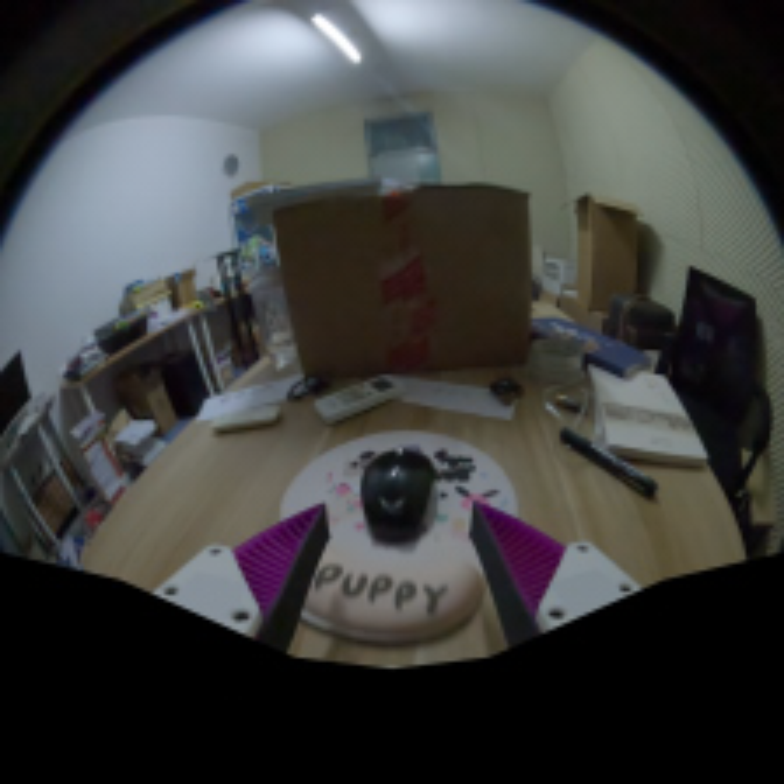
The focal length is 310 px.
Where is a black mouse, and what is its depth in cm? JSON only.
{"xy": [397, 488], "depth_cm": 25.3}
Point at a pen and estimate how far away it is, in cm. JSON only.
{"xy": [603, 463], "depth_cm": 27.2}
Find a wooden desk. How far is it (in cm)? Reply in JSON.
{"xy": [211, 491], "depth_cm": 31.1}
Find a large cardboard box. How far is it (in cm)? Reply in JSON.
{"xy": [404, 274], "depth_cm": 46.0}
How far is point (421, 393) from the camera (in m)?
0.475
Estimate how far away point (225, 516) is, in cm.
27.6
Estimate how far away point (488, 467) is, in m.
0.307
